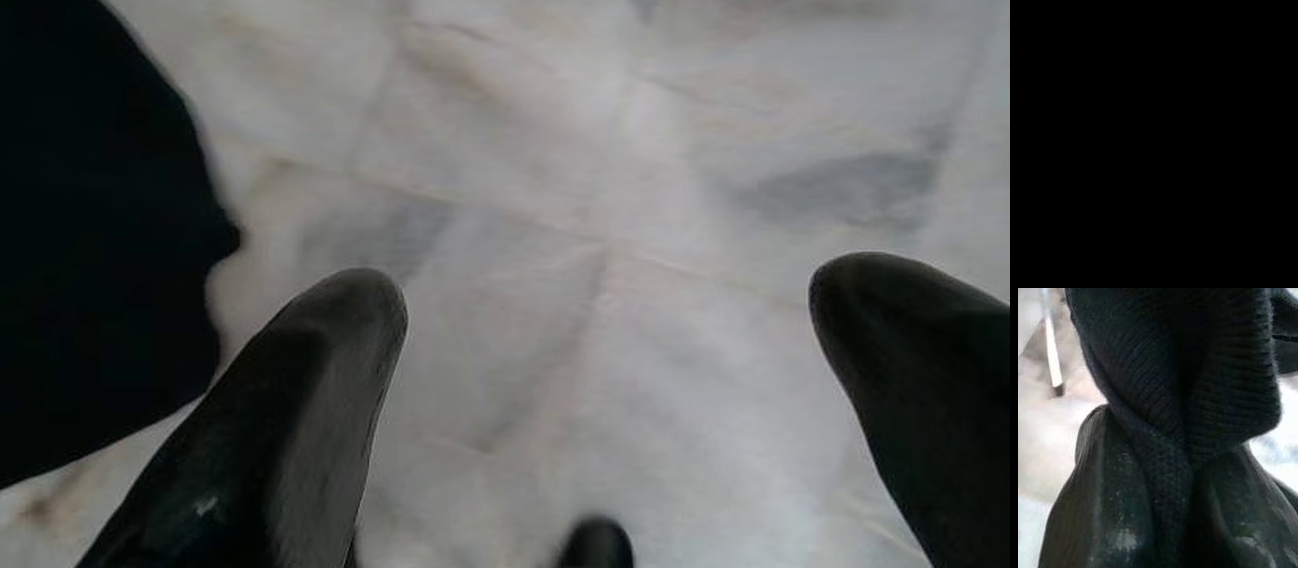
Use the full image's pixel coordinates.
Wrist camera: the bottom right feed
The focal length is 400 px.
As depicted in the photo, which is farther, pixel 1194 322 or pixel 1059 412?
pixel 1059 412

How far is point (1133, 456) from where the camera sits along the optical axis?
0.210 ft

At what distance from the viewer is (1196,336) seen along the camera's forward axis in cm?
6.4

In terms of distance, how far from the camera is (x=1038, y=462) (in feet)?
3.04

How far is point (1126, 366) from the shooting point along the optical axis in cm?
6.5

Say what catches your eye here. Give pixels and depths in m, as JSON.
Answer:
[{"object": "knitted cloth", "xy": [1176, 351], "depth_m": 0.066}]

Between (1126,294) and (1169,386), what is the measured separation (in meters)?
0.02

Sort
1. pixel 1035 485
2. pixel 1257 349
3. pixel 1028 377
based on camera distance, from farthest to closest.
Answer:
pixel 1028 377 → pixel 1035 485 → pixel 1257 349

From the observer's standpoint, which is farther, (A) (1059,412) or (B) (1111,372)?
(A) (1059,412)

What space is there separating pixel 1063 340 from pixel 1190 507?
46.57 inches

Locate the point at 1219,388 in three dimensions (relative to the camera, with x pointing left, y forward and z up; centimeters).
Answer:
(-0.9, 6.2, 0.6)

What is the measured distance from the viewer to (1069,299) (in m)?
0.07

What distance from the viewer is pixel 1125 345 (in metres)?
0.07

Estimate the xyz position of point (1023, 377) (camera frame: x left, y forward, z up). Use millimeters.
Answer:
(376, 1088, 141)

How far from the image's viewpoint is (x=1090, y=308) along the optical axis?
6.8 cm

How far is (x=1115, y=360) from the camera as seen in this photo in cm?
6.6

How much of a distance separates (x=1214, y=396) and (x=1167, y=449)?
0.036 ft
